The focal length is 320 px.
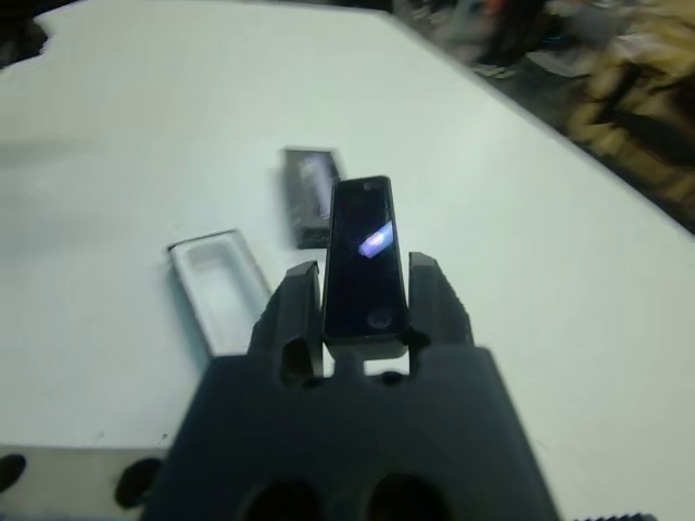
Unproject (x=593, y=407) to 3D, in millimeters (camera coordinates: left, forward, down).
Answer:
(-190, 259, 104)

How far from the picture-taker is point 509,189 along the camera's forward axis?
42.4 centimetres

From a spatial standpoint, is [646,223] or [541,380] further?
[646,223]

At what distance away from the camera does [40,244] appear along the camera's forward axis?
0.24 meters

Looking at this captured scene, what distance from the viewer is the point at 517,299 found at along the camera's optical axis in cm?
31.1

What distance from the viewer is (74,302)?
0.22 m

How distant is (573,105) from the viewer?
2050 mm

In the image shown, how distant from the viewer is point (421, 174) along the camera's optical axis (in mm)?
404

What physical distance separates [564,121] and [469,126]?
2149 millimetres

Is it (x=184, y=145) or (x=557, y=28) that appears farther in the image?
(x=557, y=28)

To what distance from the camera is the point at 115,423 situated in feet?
0.61

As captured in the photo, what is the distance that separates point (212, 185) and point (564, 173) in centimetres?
48.3

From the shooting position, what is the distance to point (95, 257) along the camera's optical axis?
0.801ft

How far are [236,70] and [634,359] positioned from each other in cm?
59.1

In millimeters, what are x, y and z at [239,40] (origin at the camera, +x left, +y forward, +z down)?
(190, 511, -381)

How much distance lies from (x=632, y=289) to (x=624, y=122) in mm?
2114

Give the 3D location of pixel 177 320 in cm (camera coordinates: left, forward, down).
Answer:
(12.8, 22.9, 3.0)

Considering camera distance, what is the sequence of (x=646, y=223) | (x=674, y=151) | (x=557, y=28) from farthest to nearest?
(x=557, y=28) → (x=674, y=151) → (x=646, y=223)

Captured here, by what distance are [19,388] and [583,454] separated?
0.38 meters

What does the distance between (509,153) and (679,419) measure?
1.239ft

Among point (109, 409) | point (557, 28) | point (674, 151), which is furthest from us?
point (557, 28)

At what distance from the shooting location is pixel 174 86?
0.40 metres

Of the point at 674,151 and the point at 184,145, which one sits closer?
the point at 184,145
